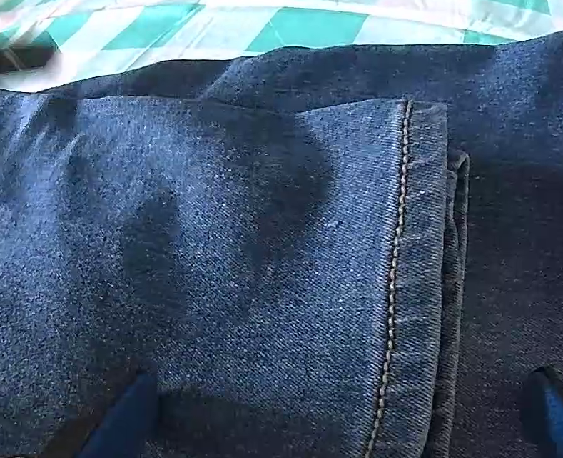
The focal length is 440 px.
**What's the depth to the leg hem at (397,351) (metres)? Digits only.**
0.108

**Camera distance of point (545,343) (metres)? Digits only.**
0.105

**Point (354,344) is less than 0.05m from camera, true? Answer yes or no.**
No

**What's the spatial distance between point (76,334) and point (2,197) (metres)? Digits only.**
0.087

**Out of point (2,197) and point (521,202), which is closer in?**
point (521,202)

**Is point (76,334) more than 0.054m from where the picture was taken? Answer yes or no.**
Yes

